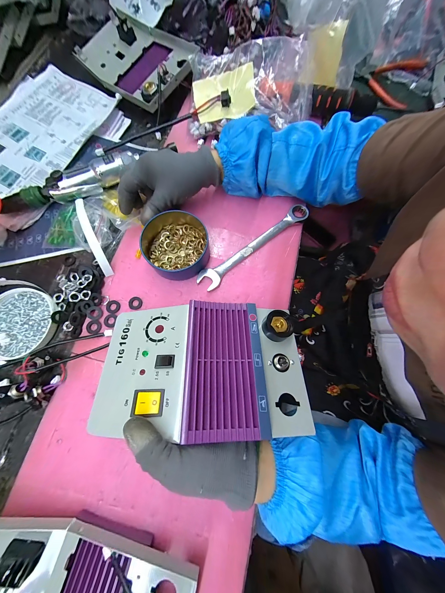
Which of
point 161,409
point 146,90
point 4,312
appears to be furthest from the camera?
point 146,90

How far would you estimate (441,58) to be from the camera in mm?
402

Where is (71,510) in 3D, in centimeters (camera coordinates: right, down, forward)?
(-17.2, 24.5, 21.7)

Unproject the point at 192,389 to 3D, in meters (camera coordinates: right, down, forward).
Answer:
(-0.031, 0.097, 0.197)

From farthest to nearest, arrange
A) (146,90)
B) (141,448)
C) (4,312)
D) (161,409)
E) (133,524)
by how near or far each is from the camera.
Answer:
1. (146,90)
2. (4,312)
3. (133,524)
4. (161,409)
5. (141,448)

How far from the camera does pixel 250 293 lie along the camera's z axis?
28.8 centimetres

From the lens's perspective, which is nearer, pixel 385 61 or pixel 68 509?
pixel 68 509

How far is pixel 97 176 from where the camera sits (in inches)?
12.24

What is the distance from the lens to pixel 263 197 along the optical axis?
333mm

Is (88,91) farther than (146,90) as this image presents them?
Yes

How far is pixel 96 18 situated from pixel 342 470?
3.288 ft

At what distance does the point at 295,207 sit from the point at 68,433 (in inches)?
18.22

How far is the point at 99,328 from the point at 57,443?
0.144 m

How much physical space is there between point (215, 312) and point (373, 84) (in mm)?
620

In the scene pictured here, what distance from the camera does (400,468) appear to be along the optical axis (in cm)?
21.8

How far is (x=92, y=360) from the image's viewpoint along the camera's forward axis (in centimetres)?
26.3

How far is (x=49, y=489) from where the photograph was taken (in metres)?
0.223

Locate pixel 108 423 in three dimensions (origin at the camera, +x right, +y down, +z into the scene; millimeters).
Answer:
(-113, 125, 187)

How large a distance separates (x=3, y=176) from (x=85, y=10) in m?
0.470

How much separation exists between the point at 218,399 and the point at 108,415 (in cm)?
11.1

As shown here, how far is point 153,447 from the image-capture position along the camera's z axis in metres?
0.163

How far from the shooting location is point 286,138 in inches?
10.92

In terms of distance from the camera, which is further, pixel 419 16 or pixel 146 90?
pixel 419 16
